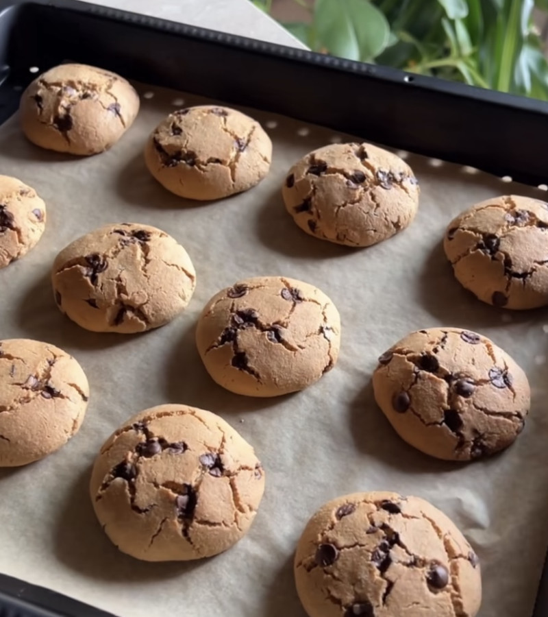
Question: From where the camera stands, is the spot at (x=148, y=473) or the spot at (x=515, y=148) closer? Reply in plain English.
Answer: The spot at (x=148, y=473) is nearer the lens.

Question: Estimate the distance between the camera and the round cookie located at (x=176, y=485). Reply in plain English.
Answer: About 16.0 inches from the camera.

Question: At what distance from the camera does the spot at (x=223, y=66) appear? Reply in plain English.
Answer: Estimated at 21.2 inches.

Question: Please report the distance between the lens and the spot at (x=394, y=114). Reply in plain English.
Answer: 20.4 inches.

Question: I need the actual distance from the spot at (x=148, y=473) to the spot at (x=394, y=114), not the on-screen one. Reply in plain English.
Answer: Looks like 8.3 inches.

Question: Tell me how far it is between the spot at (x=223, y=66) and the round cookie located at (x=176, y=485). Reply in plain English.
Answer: About 8.7 inches apart.

